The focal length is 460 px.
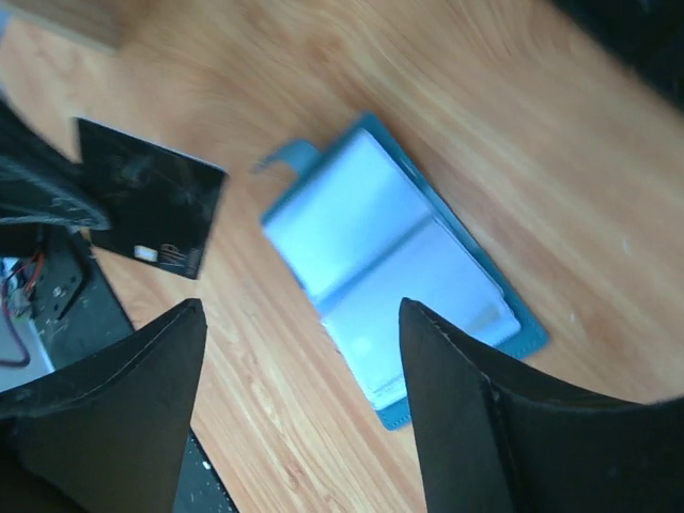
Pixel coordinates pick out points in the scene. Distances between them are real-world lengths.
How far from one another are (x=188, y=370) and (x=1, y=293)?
1.609 ft

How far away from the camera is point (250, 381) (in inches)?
12.71

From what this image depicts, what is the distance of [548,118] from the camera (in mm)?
237

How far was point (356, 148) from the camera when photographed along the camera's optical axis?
0.26 metres

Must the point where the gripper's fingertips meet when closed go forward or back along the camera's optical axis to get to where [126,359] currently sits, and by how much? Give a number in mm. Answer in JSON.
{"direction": "back", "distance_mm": 59}

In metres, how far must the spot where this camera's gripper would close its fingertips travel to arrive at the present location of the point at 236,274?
0.19

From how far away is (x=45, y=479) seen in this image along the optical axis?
0.06 m

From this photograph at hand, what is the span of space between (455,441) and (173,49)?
1.246 feet

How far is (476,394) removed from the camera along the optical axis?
0.08 meters

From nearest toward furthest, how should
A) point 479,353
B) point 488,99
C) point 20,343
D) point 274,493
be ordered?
point 479,353 → point 488,99 → point 274,493 → point 20,343

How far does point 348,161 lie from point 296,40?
4.34 inches

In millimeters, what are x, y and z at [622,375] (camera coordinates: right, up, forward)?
(128, -55, 221)

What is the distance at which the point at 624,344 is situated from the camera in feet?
0.72

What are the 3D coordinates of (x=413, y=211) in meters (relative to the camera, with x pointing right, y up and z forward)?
(0.038, 0.025, 0.254)

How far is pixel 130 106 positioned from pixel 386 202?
0.891 ft

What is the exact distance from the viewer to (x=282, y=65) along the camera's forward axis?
314 mm

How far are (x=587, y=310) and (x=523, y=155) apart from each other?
0.08m

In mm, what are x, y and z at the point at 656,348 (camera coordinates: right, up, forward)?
(139, -41, 215)

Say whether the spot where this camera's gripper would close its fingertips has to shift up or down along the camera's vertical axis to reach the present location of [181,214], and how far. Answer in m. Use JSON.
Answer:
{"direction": "up", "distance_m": 0.034}

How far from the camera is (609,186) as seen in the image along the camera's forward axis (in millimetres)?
224

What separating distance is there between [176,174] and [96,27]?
0.32 m

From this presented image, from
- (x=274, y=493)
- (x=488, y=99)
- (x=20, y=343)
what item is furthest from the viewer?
(x=20, y=343)

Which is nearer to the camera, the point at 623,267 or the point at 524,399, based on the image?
the point at 524,399

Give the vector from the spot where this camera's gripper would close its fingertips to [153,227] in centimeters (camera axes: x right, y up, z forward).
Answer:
(-5.9, 2.9, 3.5)

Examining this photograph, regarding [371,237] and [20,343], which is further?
[20,343]

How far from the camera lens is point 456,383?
9.2 centimetres
